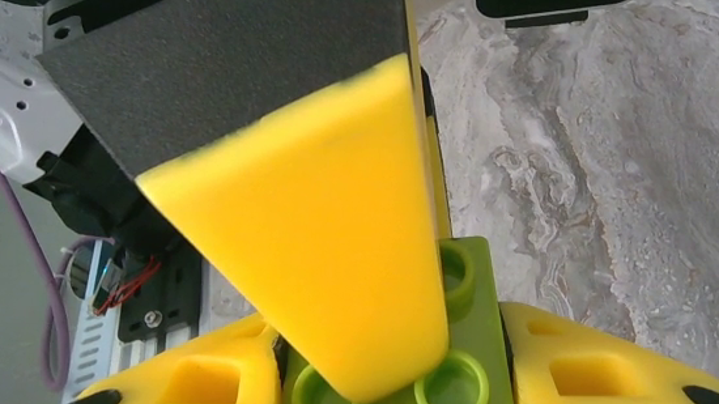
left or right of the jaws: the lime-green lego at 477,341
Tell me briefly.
right
